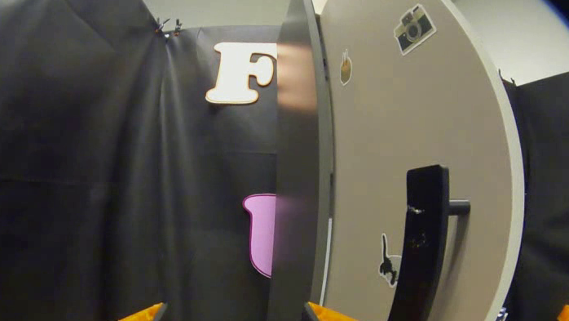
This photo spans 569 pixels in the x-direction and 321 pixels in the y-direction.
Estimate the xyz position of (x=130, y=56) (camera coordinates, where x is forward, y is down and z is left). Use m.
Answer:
(0.599, -0.358, 0.416)

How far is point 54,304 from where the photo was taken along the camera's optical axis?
237mm

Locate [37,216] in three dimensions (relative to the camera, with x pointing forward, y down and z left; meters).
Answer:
(0.254, 0.084, 0.371)

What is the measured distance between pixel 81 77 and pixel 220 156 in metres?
0.504

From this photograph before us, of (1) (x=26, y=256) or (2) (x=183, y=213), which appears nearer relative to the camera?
(1) (x=26, y=256)

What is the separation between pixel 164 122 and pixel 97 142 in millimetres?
359

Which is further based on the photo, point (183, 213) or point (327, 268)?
point (183, 213)

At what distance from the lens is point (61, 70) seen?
309 millimetres

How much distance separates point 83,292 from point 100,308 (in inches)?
3.64

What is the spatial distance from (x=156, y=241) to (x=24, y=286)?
1.698 feet

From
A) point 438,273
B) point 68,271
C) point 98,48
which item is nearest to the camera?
point 438,273

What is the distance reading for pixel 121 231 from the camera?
0.551 meters

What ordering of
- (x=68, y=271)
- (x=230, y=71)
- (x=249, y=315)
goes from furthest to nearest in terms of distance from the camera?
(x=230, y=71), (x=249, y=315), (x=68, y=271)

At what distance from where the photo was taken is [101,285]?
0.404 m

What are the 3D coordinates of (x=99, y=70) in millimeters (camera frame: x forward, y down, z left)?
(443, -249, 396)

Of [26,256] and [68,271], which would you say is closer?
[26,256]

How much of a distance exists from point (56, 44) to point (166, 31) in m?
0.716

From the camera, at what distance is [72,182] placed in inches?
14.08

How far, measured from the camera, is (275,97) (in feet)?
2.799

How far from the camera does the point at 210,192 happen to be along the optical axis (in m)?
0.778

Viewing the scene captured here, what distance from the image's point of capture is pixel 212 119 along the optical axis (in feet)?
2.690

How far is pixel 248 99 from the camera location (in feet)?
2.779

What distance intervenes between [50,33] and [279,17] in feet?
3.161
